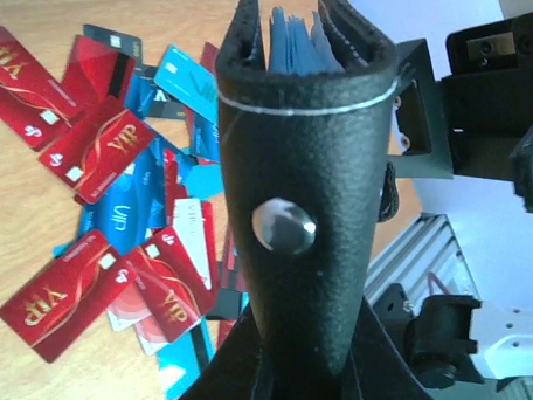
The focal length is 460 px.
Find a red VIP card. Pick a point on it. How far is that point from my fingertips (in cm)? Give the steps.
Where the fingertips would meet: at (307, 310), depth ≈ 9.5 cm
Red VIP card: at (68, 295), depth ≈ 33.6 cm
Forward = object depth - fingertip depth = 33.6 - 9.5 = 24.1 cm
Right of the fingertips ≈ -17.6 cm
Down from the fingertips ≈ 7.5 cm
Total distance = sqrt(forward^2 + right^2 + down^2) = sqrt(24.1^2 + (-17.6)^2 + 7.5^2) = 30.8 cm
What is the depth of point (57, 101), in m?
0.368
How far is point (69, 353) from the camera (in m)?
0.329
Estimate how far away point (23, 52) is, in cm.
35.9
